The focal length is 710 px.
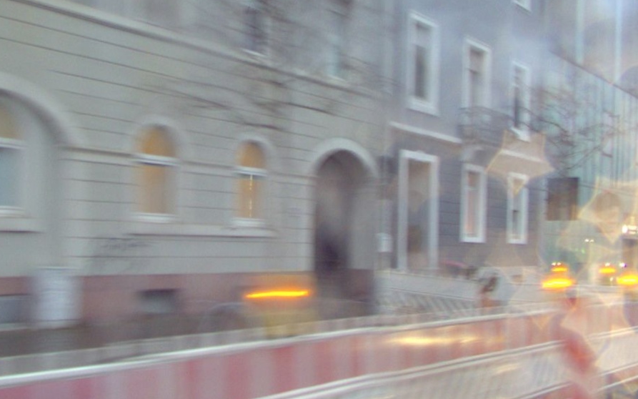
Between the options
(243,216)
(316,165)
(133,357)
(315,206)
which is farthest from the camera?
(315,206)

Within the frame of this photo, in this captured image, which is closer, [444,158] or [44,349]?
[44,349]

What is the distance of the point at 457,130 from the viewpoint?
22.3 m

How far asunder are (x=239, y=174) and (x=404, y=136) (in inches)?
249

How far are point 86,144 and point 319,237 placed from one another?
30.6 feet

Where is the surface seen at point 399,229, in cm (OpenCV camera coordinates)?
(206, 76, 1938)

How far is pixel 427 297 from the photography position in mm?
14151

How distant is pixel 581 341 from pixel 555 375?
1.31 feet

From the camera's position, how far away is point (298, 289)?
16.0 m

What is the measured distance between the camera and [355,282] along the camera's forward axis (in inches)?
744

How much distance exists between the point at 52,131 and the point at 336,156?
8.65 metres

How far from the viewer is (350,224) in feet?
63.5

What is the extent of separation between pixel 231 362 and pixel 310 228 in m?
11.5

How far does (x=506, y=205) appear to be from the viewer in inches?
979

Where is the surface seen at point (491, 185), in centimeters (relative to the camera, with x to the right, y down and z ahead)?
(546, -39, 2452)

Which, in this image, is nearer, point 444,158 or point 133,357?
point 133,357

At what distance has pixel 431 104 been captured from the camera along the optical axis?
20921mm

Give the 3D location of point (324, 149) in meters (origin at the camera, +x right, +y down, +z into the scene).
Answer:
(0.09, -1.11, 16.98)

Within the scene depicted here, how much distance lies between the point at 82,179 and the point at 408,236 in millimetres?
10607

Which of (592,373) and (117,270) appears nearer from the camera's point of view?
(592,373)

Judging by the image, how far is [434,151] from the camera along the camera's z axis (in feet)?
69.7

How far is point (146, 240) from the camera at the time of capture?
41.0ft

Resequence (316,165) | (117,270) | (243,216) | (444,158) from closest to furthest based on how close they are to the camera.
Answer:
(117,270) → (243,216) → (316,165) → (444,158)
